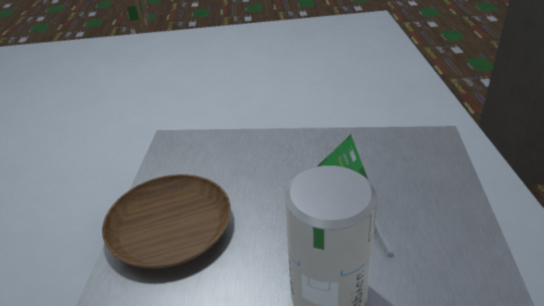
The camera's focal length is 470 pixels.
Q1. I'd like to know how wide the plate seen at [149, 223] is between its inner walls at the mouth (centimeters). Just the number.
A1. 12.5

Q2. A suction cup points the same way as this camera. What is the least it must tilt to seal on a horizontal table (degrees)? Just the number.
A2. 53

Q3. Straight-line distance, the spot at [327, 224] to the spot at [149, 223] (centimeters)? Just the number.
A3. 24.3

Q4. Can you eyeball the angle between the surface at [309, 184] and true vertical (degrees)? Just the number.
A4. 90

